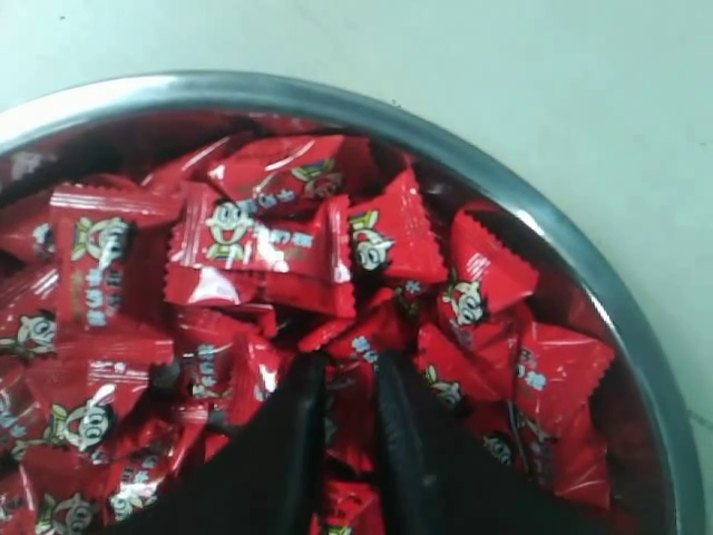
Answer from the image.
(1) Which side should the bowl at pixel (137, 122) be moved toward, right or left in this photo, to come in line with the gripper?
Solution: right
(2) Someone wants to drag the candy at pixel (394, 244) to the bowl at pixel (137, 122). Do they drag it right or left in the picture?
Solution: left
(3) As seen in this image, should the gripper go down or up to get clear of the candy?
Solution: down
